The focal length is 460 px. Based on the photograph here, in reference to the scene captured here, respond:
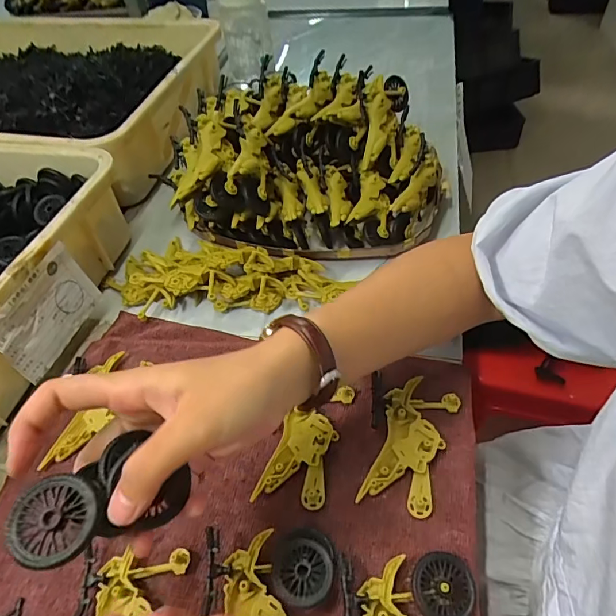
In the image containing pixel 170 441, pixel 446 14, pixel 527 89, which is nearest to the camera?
pixel 170 441

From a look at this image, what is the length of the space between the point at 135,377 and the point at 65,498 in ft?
0.197

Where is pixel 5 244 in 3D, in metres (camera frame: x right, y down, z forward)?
(-0.306, -0.064, 0.461)

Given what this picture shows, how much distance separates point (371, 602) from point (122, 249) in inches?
16.09

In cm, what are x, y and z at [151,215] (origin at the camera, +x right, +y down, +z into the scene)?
(-18.8, -11.1, 54.8)

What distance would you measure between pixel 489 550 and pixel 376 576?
157 millimetres

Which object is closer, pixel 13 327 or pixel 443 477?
pixel 443 477

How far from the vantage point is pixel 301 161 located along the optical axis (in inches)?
18.95

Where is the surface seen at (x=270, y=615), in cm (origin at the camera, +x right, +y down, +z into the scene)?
(-2.2, 18.4, 27.3)

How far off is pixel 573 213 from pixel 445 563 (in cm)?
22.1

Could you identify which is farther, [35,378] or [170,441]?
[35,378]

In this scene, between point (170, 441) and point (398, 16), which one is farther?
point (398, 16)

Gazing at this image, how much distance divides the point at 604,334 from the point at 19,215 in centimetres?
53.1

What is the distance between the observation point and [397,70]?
3.338 feet

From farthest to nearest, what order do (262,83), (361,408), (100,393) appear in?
(262,83)
(361,408)
(100,393)

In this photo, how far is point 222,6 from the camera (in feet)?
2.054

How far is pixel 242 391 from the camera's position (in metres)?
0.221

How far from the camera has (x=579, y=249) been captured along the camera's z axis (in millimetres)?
254

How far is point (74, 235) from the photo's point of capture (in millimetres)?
432

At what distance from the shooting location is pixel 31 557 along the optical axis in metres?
0.189

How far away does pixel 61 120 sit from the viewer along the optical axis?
612mm

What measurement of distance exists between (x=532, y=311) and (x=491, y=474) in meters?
0.241

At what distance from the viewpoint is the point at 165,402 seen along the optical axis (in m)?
0.222
